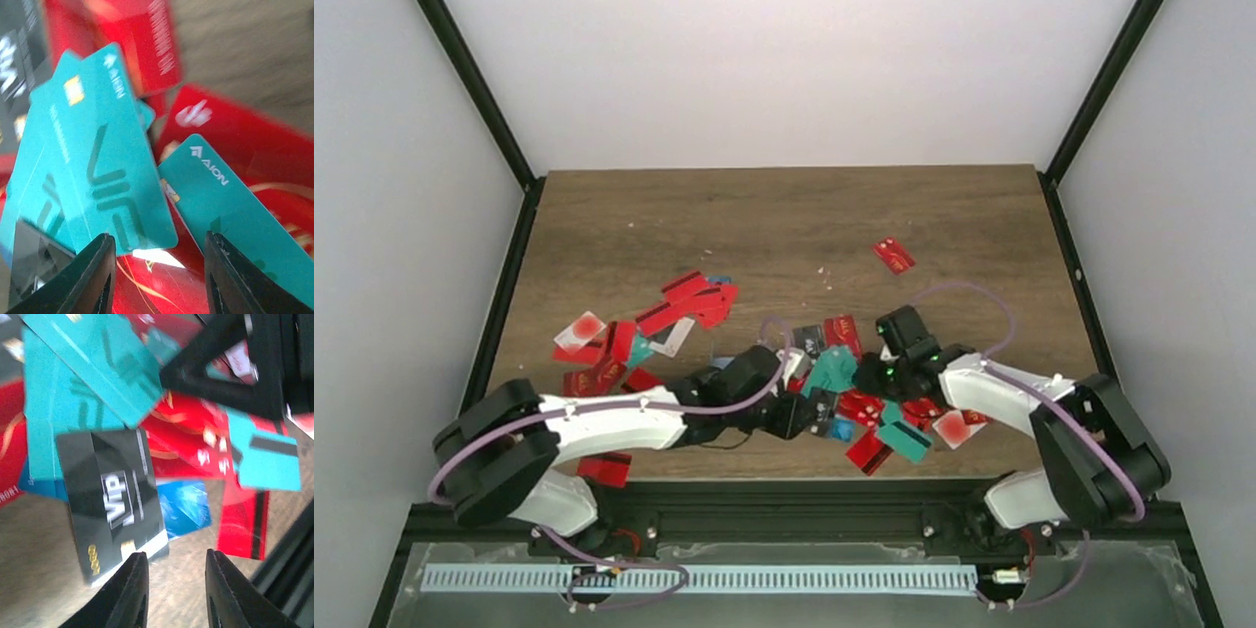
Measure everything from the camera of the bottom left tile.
Prompt: How far away does the black card located at <111, 504> sit from the point where this was shot, in cm? Leave out the unit.
Response: 15.2

Prompt: Need to know: does aligning with the black card located at <111, 504> require a leftward move of the jaws? Yes or no?
Response: Yes

